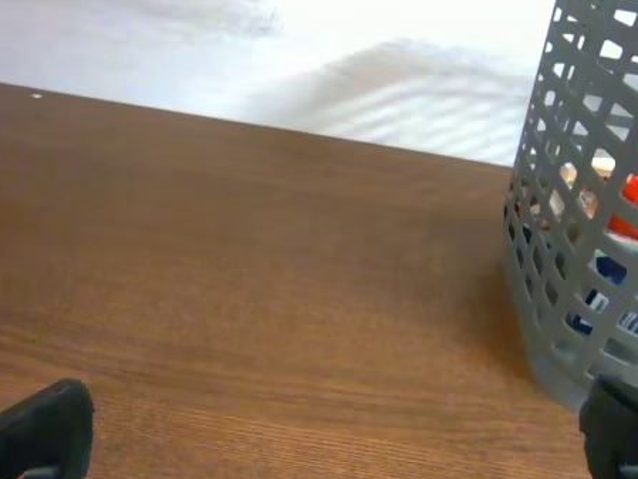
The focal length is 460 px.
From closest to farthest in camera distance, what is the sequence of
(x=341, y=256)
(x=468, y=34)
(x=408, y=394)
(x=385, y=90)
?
(x=408, y=394) → (x=341, y=256) → (x=468, y=34) → (x=385, y=90)

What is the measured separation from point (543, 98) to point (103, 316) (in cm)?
36.0

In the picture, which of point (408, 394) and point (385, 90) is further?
point (385, 90)

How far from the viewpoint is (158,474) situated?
0.25 metres

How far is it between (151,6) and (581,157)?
529 millimetres

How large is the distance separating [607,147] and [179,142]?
46.9 centimetres

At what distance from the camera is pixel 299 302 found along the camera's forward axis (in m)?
0.37

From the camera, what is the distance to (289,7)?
548mm

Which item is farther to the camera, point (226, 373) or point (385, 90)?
point (385, 90)

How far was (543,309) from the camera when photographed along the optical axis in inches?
12.00

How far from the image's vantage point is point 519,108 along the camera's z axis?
569 millimetres

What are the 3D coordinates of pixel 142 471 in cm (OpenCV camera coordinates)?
(-9.3, 12.4, 25.2)

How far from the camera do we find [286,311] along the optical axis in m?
0.36

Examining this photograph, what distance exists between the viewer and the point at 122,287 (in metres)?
0.36

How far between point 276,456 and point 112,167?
36.9 cm

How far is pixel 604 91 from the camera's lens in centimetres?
23.9

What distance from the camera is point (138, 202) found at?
1.497 feet

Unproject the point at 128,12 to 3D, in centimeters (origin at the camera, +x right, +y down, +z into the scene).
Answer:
(-23.2, -27.9, 58.3)

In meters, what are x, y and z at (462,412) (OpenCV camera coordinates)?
(0.095, 0.114, 0.295)

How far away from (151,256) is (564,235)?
0.32 metres

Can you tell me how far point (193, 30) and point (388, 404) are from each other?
0.51 meters

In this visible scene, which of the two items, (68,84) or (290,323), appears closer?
(290,323)

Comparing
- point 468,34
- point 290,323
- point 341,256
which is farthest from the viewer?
point 468,34
